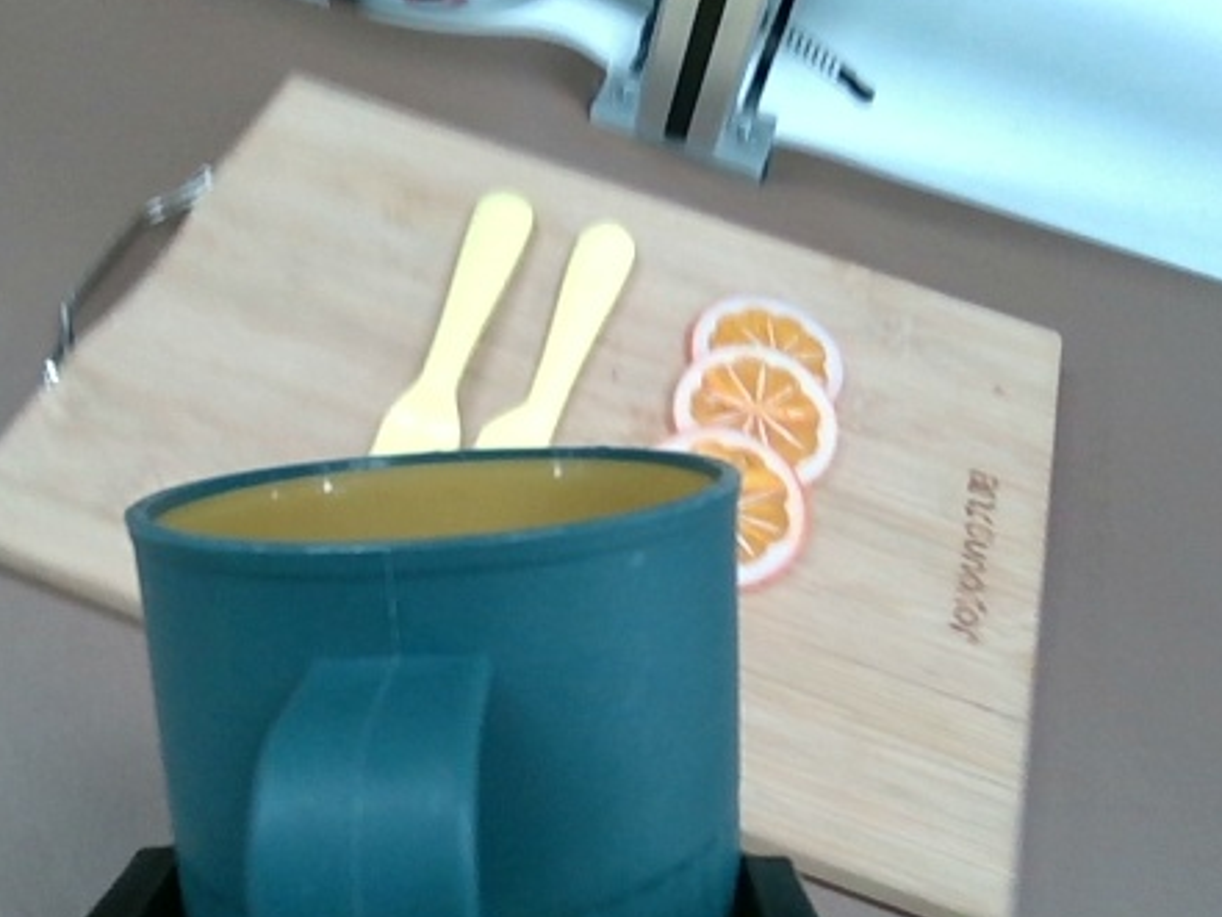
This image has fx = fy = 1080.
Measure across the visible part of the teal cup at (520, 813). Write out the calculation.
True size ≈ 6.7 cm
Opposite edges: (173, 817), (735, 811)
Size in the image = √((735 - 173)² + (817 - 811)²) = 562 px
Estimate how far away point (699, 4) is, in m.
0.414
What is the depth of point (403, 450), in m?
0.343
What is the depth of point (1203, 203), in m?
0.517
